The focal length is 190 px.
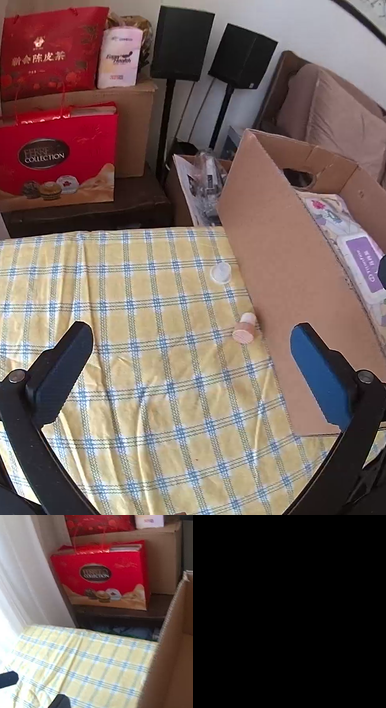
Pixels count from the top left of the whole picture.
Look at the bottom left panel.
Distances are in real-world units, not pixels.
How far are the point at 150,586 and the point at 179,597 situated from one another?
1.590 feet

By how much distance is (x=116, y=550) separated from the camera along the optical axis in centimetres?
55.7

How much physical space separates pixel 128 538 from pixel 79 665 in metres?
0.440

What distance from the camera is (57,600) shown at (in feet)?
2.148

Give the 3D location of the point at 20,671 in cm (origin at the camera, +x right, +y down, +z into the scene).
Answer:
(-17.9, 12.6, 39.7)

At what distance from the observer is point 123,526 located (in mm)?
585

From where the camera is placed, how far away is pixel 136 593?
63.9 centimetres

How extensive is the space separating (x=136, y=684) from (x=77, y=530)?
55.7cm

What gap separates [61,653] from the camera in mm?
396

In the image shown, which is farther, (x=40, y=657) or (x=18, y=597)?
(x=18, y=597)

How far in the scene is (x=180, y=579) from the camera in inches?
29.52

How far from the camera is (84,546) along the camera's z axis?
640mm

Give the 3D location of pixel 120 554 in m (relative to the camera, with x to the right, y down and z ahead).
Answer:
(0.063, -0.172, 0.555)

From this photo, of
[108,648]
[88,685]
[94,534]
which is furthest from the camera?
[94,534]

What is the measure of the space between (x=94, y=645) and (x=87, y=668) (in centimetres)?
5.4

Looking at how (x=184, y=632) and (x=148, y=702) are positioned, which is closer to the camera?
(x=148, y=702)

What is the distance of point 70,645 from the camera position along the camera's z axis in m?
0.405
